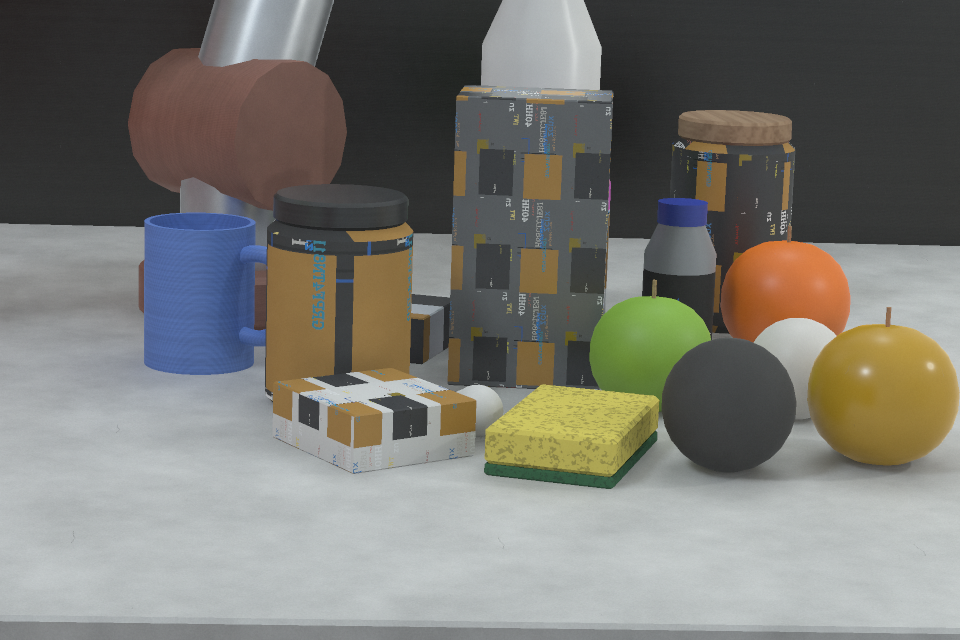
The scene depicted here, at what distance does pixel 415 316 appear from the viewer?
4.504 feet

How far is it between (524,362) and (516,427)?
187 millimetres

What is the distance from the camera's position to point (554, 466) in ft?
3.687

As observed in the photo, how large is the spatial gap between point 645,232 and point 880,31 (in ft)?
0.814

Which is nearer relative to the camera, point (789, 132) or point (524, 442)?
point (524, 442)

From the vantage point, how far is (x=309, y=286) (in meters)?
1.219

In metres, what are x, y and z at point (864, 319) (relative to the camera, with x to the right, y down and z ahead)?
(0.264, 0.000, 1.554)

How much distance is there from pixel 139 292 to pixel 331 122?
0.554 ft

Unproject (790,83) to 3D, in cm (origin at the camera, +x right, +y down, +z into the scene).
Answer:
(25.1, -19.1, 182.9)

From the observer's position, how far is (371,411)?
113.2cm

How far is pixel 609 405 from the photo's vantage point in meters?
1.184

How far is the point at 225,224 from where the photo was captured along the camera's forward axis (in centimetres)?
137.0

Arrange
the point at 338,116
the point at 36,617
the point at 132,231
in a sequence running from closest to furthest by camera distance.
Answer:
the point at 36,617
the point at 338,116
the point at 132,231

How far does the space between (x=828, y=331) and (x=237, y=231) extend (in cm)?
34.6

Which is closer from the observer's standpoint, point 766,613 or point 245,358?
point 766,613

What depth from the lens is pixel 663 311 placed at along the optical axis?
1.253 metres

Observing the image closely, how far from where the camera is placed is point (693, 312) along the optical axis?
1.266 metres
